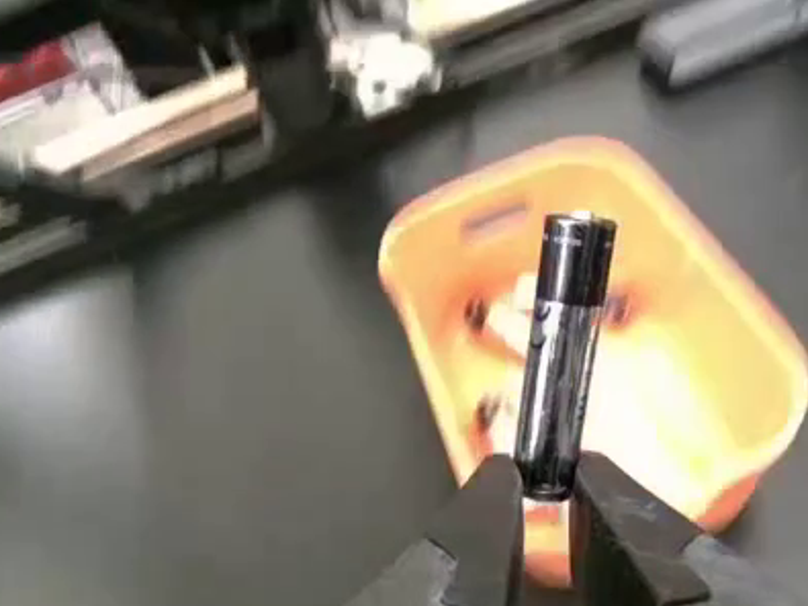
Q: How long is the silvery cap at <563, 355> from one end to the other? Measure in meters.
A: approx. 0.046 meters
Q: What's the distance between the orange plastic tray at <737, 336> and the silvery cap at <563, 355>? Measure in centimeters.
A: approx. 14.2 centimeters
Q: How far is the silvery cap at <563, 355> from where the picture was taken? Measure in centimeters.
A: approx. 10.4 centimeters
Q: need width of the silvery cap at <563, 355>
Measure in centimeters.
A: approx. 1.1 centimeters
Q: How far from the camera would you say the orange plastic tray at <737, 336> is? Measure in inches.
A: approx. 8.8 inches
